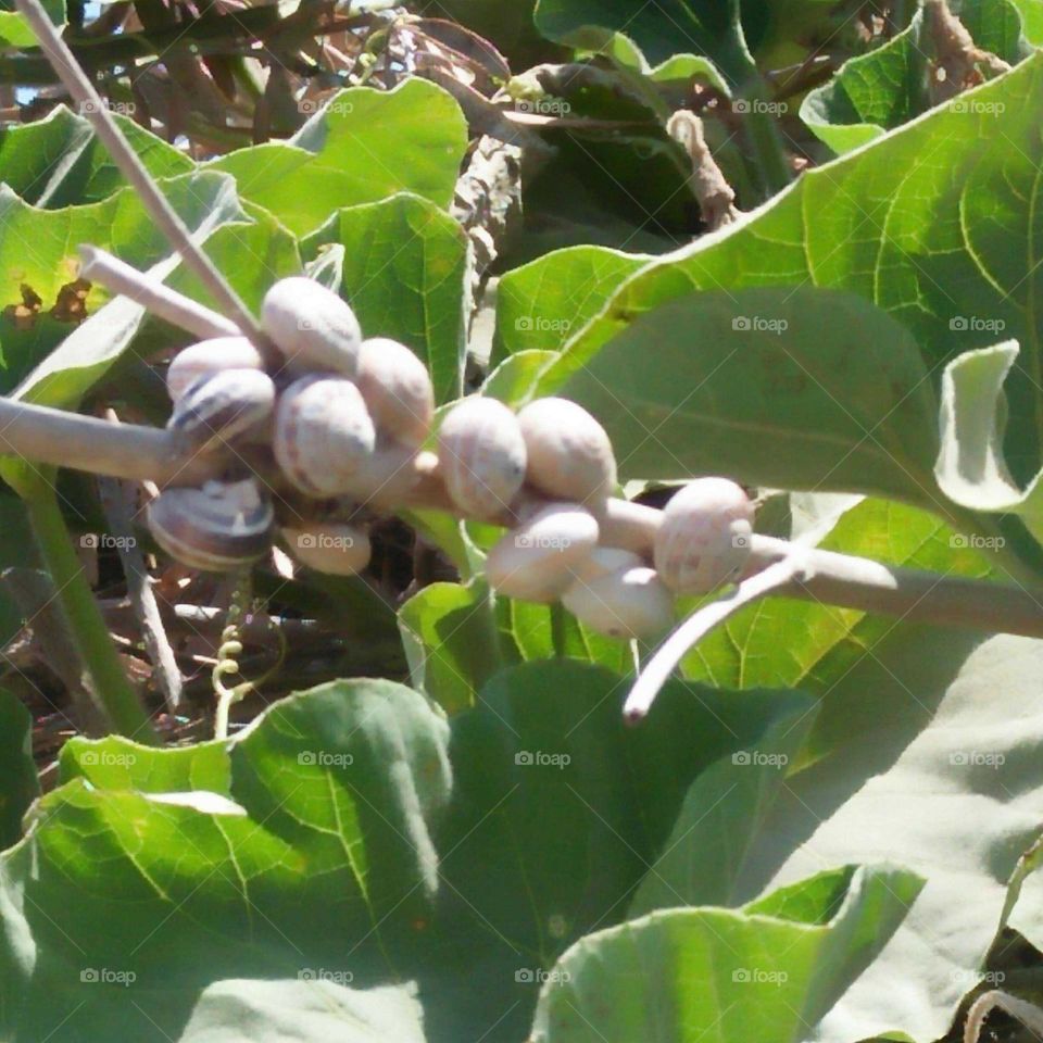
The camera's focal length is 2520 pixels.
<question>Which is nearest the camera out of the large green leaf near column 768, row 394 and the cluster of snail shell near column 478, row 468?</question>
<answer>cluster of snail shell</answer>
<question>Tell me the distance between the white snail shell near column 322, row 435 and the large green leaf near column 768, row 394. (Unit: centimeters) No need to be exact. Number only.</question>
<answer>10</answer>
<question>How long do you think the cluster of snail shell near column 478, row 468 is, in centimeters? No need to be exact. Number only.</question>
<answer>8</answer>
<question>would the snail shell near column 213, row 525 be more than 3 cm across</question>
<answer>No</answer>
